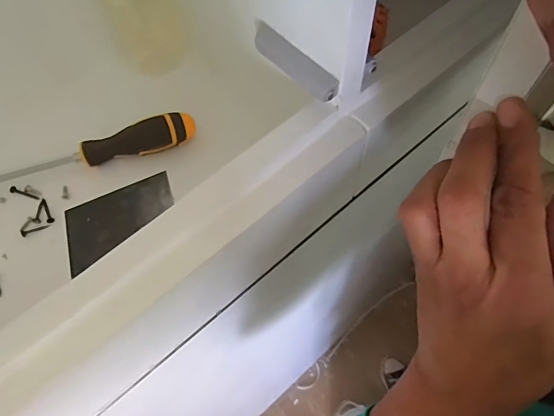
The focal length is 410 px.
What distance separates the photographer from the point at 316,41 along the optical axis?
25.9cm

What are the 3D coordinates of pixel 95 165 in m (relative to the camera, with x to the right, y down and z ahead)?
(-0.173, -0.041, 0.387)

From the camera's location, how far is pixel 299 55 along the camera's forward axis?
0.280m

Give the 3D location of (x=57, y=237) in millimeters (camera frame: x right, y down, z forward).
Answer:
(-197, 26, 364)

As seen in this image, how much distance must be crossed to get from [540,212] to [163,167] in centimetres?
30.9

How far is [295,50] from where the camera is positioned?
28.2 cm

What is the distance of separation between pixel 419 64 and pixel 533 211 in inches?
6.57

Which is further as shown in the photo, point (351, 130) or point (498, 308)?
point (351, 130)

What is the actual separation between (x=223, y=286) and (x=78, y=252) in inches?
5.30

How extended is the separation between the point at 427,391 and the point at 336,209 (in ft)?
0.587

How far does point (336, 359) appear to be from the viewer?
1.409 m

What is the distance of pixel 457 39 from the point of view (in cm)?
29.9

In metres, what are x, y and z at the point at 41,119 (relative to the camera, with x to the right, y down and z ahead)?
(-0.251, -0.095, 0.433)

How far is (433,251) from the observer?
8.45 inches

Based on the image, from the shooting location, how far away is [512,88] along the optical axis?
0.633 feet

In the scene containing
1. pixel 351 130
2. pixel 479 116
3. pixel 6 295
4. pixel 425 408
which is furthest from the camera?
pixel 6 295

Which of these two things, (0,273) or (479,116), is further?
(0,273)

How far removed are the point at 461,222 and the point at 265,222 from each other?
18.4cm

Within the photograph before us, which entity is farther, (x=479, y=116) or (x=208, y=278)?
(x=208, y=278)

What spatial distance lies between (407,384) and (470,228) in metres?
0.127

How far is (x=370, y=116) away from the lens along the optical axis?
298mm

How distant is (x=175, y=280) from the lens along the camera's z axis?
262 millimetres

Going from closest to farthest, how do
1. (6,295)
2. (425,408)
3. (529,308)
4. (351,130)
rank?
(529,308) < (425,408) < (351,130) < (6,295)
